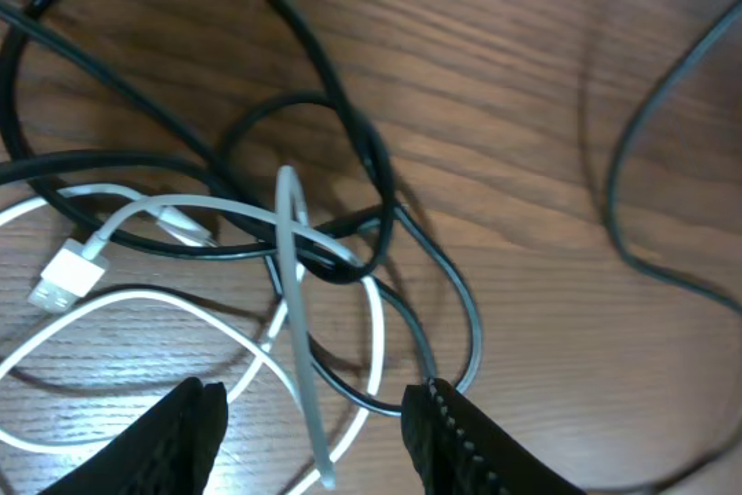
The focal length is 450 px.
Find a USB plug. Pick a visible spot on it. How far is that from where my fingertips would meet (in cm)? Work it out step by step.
Where the fingertips would meet: at (312, 405), depth ≈ 9.5 cm
USB plug: at (73, 272), depth ≈ 13.4 cm
Ahead = object depth - fingertip depth = 13.4 - 9.5 = 3.9 cm
Right of the fingertips ≈ -7.2 cm
Down from the fingertips ≈ -2.6 cm
Straight-line distance = √(ahead² + right² + down²) = √(3.9² + (-7.2)² + (-2.6)²) = 8.6 cm
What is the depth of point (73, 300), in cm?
14.2
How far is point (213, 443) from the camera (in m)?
0.10
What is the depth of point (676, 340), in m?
0.26
